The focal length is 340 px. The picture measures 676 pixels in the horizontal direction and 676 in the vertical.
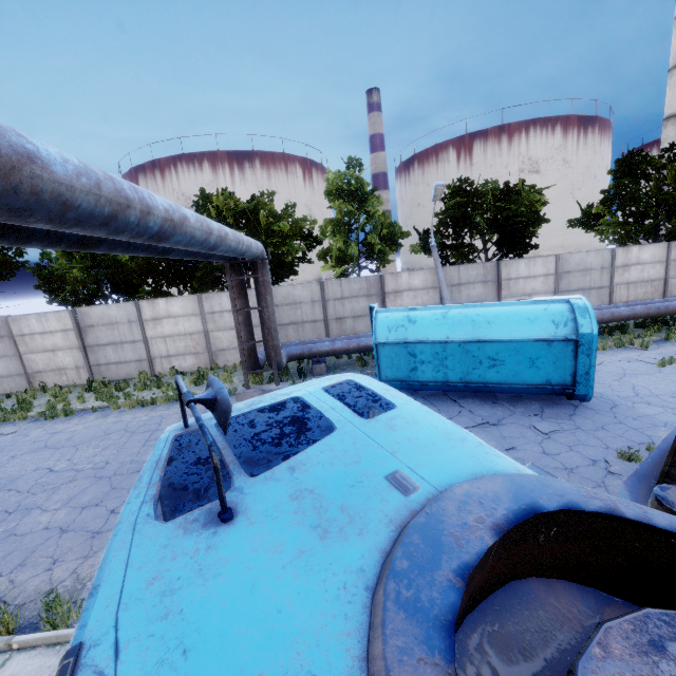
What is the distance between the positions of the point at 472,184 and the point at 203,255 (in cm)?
1851

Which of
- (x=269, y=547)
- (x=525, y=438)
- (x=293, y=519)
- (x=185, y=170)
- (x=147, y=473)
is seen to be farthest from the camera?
(x=185, y=170)

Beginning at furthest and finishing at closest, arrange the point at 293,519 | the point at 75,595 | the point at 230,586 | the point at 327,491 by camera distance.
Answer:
the point at 75,595, the point at 327,491, the point at 293,519, the point at 230,586

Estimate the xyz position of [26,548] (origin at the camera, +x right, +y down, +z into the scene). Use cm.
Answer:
(-556, 377, 604)

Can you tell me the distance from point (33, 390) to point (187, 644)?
1933cm

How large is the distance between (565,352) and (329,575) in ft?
29.9

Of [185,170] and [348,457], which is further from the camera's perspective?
[185,170]

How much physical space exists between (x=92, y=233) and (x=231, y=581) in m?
2.94

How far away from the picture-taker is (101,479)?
8.03 m

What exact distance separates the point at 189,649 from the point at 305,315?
1536 centimetres

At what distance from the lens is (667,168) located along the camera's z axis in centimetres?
1745

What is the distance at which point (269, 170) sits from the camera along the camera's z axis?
7550 centimetres

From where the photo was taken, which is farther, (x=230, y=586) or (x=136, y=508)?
(x=136, y=508)

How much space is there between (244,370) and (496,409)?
25.6 ft

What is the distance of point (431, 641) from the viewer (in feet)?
3.72

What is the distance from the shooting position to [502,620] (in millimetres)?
1654

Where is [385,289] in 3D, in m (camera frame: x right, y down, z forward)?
(2.28, -2.33, 16.42)

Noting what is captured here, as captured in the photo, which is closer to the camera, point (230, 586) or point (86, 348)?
point (230, 586)

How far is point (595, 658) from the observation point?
3.94 feet

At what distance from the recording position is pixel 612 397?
9289mm

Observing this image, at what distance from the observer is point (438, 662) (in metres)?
1.08

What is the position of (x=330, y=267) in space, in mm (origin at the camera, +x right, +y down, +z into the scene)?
(-504, -4468, 21500)

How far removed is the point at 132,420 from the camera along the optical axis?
11.4m
